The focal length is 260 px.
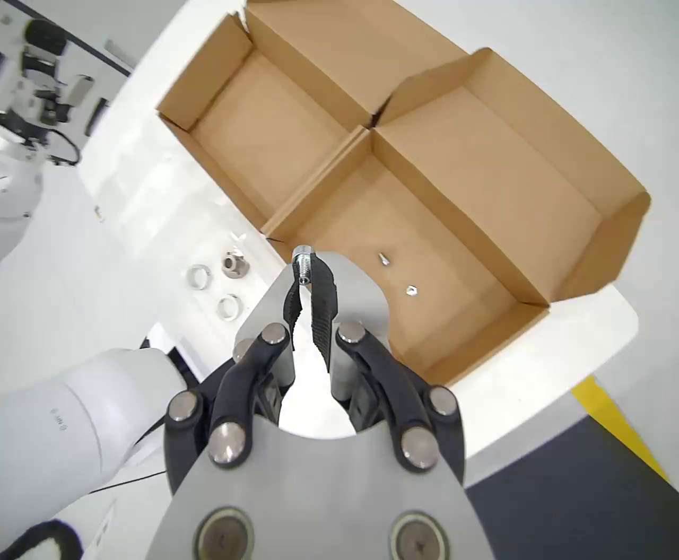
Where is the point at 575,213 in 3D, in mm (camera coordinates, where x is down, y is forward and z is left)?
(-83, 330, -359)

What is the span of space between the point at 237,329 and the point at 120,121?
1.807 feet

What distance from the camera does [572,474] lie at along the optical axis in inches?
27.80

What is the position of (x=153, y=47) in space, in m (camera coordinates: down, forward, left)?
(-0.494, 0.525, 0.368)

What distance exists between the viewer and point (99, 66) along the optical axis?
2.042 ft

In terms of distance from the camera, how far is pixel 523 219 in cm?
30.9

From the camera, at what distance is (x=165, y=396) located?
0.528m

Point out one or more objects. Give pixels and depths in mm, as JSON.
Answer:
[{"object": "short screw", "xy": [383, 258], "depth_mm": 387}, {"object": "hex nut", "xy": [411, 290], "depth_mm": 380}, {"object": "bolt", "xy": [303, 259], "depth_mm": 127}]

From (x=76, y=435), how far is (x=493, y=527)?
3.940 feet

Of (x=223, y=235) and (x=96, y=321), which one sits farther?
(x=96, y=321)

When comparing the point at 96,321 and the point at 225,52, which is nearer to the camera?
the point at 225,52

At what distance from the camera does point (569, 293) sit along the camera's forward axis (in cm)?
26.2

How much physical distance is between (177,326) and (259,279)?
21.2 cm

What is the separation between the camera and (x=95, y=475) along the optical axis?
39.2cm

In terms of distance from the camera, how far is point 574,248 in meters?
0.306

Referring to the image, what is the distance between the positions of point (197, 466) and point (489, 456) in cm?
116.6

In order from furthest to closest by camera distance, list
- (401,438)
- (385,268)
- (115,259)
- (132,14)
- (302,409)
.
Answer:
(115,259), (132,14), (302,409), (385,268), (401,438)

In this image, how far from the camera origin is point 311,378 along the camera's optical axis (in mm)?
434
